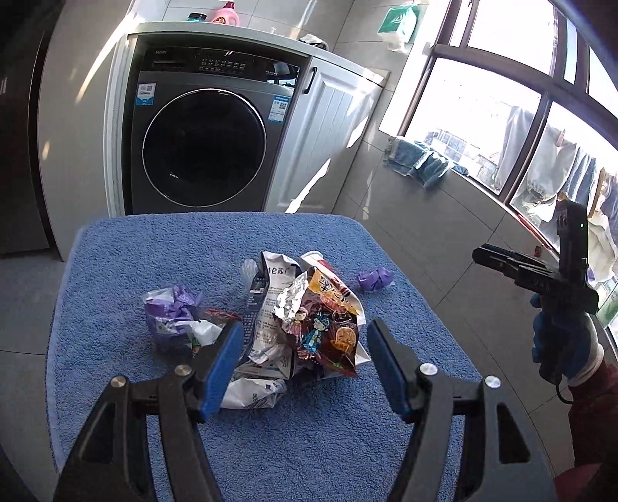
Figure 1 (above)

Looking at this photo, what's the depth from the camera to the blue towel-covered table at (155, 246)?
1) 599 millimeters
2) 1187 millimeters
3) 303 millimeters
3)
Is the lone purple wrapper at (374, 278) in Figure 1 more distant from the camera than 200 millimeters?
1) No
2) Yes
2)
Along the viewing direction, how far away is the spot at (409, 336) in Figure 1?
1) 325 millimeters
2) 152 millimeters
1)
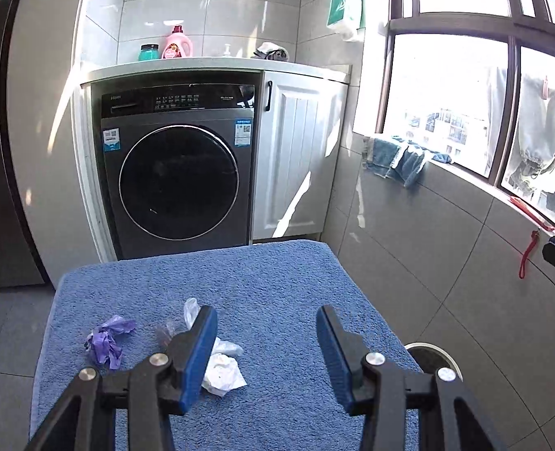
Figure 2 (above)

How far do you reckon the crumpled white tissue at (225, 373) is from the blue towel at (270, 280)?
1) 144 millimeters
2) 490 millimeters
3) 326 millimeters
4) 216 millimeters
4)
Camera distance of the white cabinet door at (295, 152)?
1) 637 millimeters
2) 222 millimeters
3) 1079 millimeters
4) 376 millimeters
3)
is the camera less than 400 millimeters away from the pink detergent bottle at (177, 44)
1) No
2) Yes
1)
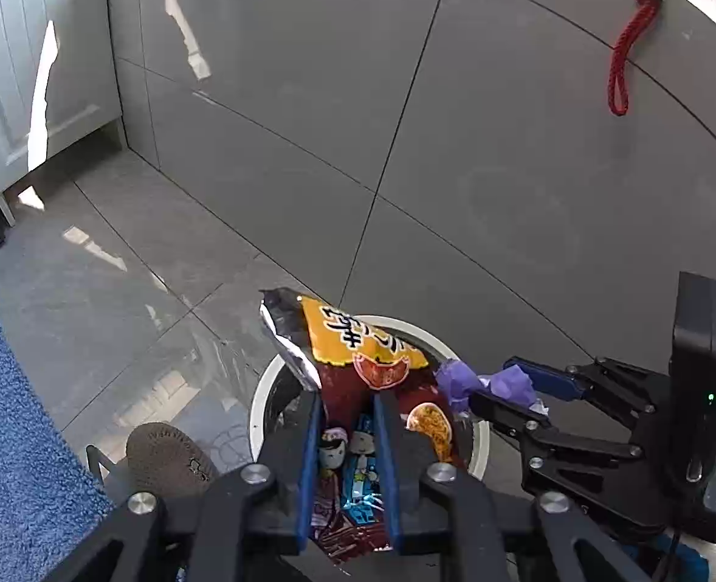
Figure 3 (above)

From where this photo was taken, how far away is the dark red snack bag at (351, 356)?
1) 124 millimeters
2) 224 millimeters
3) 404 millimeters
1)
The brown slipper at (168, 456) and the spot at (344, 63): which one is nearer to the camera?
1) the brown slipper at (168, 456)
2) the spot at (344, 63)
2)
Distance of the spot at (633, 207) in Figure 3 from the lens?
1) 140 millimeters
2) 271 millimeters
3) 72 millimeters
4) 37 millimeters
2)
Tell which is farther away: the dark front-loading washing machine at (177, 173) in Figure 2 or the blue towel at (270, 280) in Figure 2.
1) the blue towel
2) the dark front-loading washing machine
2)
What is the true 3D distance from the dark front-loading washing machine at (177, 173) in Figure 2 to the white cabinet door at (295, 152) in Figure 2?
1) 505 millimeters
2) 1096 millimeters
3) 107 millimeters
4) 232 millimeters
1)
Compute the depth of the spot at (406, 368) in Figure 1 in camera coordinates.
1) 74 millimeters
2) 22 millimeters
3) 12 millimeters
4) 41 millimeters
1)
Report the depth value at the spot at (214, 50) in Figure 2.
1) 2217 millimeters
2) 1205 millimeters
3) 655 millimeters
2)
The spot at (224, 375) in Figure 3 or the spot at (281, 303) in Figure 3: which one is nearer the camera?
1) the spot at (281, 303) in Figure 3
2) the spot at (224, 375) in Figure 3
1)
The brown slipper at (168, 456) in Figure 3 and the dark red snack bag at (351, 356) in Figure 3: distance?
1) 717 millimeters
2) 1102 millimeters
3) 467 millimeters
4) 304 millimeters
3)
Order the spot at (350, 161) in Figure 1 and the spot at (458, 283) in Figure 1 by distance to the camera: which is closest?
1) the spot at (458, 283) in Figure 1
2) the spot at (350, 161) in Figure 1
1)
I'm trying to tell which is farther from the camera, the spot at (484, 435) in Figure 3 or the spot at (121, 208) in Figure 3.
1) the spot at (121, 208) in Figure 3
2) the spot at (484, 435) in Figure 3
1)
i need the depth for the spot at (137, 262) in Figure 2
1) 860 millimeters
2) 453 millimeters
2)
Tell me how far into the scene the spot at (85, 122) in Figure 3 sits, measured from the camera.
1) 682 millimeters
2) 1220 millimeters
1)
